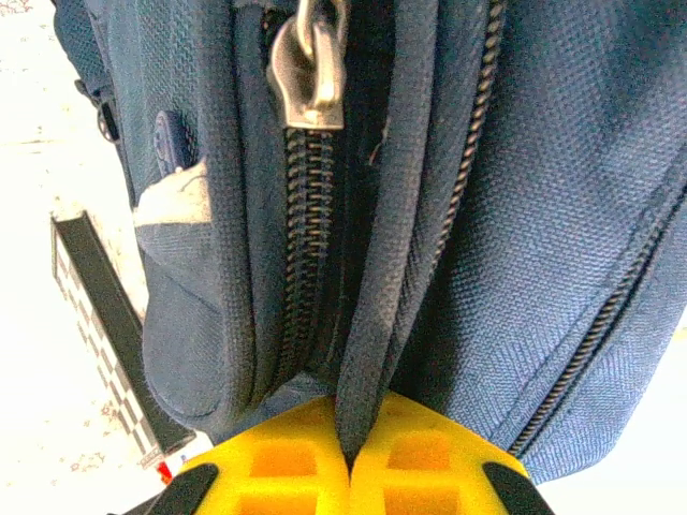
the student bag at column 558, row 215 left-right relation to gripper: Right
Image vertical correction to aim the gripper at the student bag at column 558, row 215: Up
